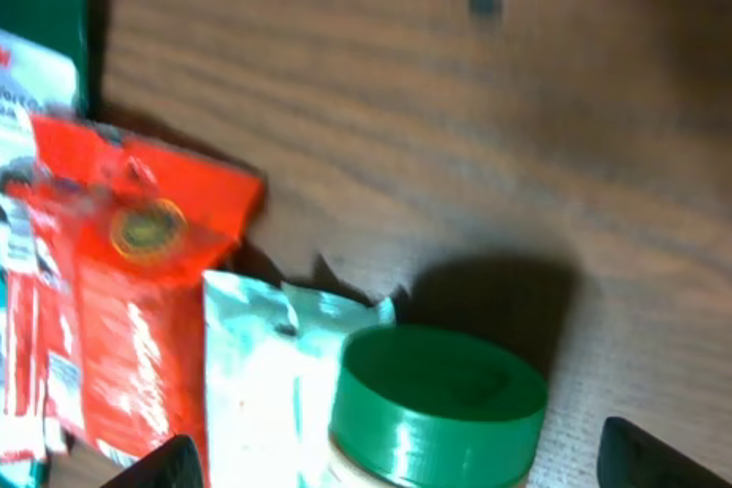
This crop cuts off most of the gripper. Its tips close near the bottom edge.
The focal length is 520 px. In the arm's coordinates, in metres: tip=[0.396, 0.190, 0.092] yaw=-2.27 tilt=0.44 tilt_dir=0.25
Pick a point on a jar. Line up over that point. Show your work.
Jar: at (439, 406)
Spot straight below the gripper: (473, 353)
Offset right in the image ≈ -0.003 m
Offset up in the image ≈ -0.006 m
Image right, in the arm's axes = (cos(yaw), sin(yaw)) = (cos(-2.27), sin(-2.27)) = (-0.644, -0.765)
Image up, in the arm's axes = (-sin(yaw), cos(yaw)) = (0.765, -0.644)
Move = offset right · image right + offset up · image up = -0.003 · (-0.644, -0.765) + (-0.006) · (0.765, -0.644) = (-0.003, 0.006) m
New position = tip + move = (0.396, 0.190) + (-0.003, 0.006) = (0.393, 0.196) m
Length of the move = √((-0.003)² + 0.006²) = 0.007 m
Lined up already (within 0.02 m)? 0.007 < 0.02, so yes
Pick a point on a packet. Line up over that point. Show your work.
Packet: at (281, 330)
Spot straight below the gripper: (473, 353)
Offset right in the image ≈ -0.075 m
Offset up in the image ≈ -0.001 m
Image right, in the arm's axes = (cos(yaw), sin(yaw)) = (cos(-2.27), sin(-2.27)) = (-0.644, -0.765)
Image up, in the arm's axes = (-sin(yaw), cos(yaw)) = (0.765, -0.644)
Move = offset right · image right + offset up · image up = -0.075 · (-0.644, -0.765) + (-0.001) · (0.765, -0.644) = (0.048, 0.058) m
New position = tip + move = (0.396, 0.190) + (0.048, 0.058) = (0.444, 0.248) m
Length of the move = √(0.048² + 0.058²) = 0.075 m
Lined up already (within 0.02 m)? 0.075 ≥ 0.02, so no
